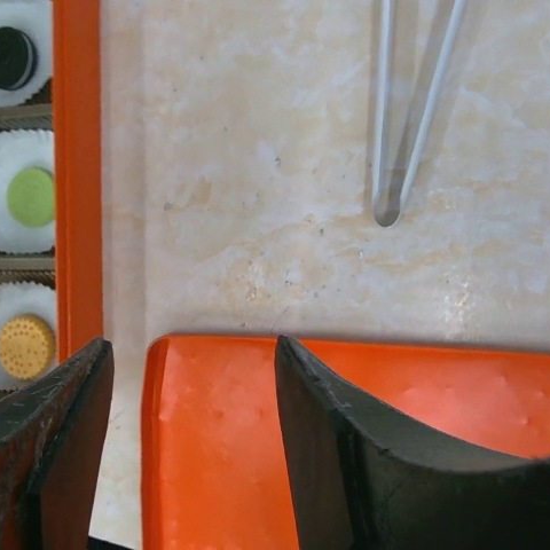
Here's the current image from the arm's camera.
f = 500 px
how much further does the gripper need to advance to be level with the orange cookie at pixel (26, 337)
13.1 centimeters.

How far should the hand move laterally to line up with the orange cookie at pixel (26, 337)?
Left by 13.5 centimeters.

